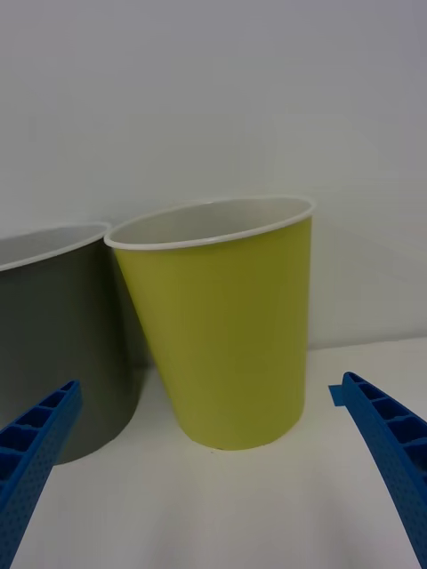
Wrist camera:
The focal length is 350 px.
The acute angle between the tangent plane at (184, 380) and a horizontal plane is 84°.
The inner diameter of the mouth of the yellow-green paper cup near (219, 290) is 0.183 metres.
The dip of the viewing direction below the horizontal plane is 20°.
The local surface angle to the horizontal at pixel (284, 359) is 84°.
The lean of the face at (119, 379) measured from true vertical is 4°.
